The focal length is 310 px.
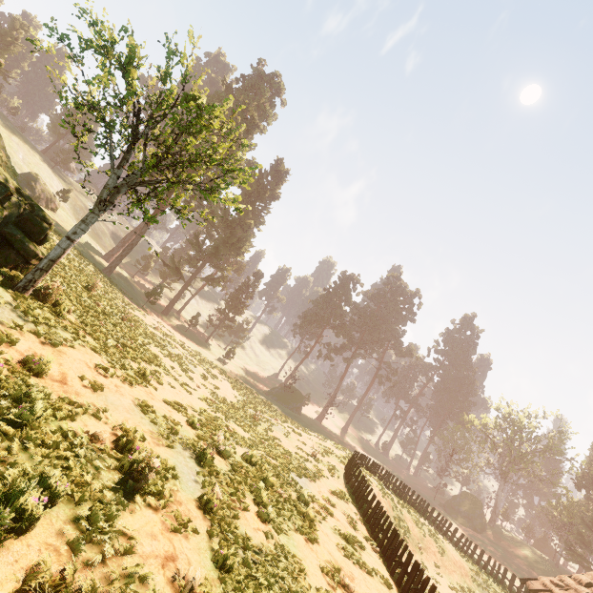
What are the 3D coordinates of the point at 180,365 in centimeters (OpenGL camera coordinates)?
(-899, -539, -2379)

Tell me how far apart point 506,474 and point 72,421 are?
68.8 m

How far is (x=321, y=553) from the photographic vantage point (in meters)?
9.25

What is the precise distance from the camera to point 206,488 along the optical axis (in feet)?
25.9

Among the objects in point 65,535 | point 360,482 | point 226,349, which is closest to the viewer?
point 65,535

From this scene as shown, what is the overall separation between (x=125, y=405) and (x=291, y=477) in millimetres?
8426

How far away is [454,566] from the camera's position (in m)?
24.3

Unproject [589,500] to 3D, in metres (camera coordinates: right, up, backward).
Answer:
(45.64, -31.70, -47.24)

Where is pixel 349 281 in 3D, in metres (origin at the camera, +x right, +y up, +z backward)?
(11.41, 3.13, -65.48)

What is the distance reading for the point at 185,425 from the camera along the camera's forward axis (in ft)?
35.9

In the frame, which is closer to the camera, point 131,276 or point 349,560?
point 349,560

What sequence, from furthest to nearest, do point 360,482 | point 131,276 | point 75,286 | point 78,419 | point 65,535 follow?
point 131,276, point 360,482, point 75,286, point 78,419, point 65,535

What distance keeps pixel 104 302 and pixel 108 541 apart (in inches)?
737

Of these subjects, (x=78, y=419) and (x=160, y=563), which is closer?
(x=160, y=563)

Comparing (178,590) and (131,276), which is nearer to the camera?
(178,590)

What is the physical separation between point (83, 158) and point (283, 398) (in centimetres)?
7805

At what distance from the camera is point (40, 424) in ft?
18.9

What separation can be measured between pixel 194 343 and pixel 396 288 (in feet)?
145

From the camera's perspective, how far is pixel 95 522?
460 centimetres

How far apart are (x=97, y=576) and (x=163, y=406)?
7537 mm

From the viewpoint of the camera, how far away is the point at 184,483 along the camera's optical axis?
742cm

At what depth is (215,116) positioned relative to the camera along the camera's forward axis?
10613 millimetres

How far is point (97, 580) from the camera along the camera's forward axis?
4015 mm
